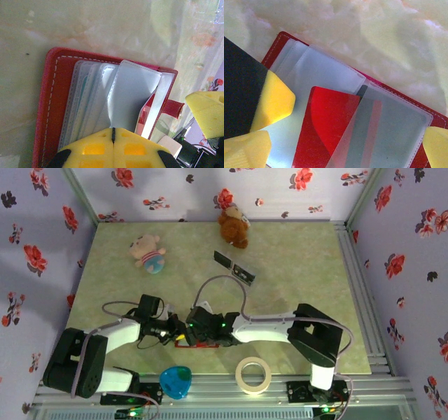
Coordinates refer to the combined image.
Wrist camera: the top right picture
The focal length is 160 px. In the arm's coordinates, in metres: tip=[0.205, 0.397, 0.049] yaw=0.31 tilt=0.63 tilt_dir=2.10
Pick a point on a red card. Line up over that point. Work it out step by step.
Red card: at (326, 127)
Where the gripper would land: (352, 129)
Gap right in the picture: about -0.018 m
Gap up in the picture: about 0.002 m
Picture right, in the arm's axes = (cos(yaw), sin(yaw)) = (cos(0.31), sin(0.31)) = (0.952, 0.305)
Picture up, in the arm's axes = (-sin(yaw), cos(yaw)) = (-0.305, 0.952)
Move = gap right * picture right + gap up * picture up = -0.018 * (0.952, 0.305) + 0.002 * (-0.305, 0.952) = (-0.018, -0.004) m
New position = tip + move = (0.205, 0.397) + (-0.018, -0.004) = (0.187, 0.393) m
Length of the move = sqrt((-0.018)^2 + (-0.004)^2) = 0.018 m
Already lined up (within 0.02 m)? 0.018 < 0.02, so yes
